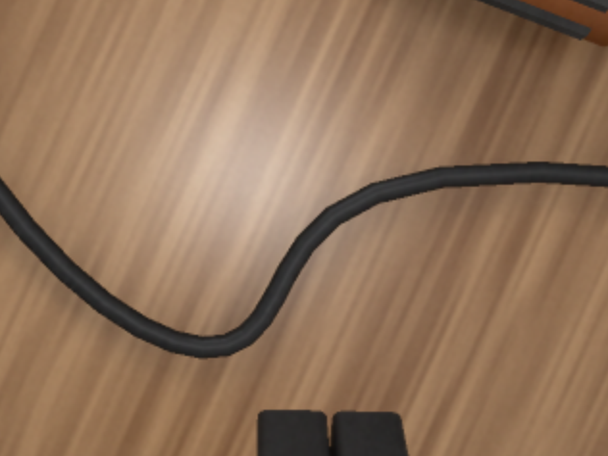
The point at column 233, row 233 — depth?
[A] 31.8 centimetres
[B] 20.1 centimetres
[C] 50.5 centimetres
[B] 20.1 centimetres
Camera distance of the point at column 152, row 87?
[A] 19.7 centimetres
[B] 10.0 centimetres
[A] 19.7 centimetres
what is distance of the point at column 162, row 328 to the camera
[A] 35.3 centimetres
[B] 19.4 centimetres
[B] 19.4 centimetres
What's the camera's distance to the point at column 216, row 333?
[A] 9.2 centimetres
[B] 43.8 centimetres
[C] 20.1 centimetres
[C] 20.1 centimetres
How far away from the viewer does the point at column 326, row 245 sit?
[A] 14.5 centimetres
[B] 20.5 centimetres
[B] 20.5 centimetres
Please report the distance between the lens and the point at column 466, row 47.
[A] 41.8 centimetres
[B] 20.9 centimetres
[B] 20.9 centimetres
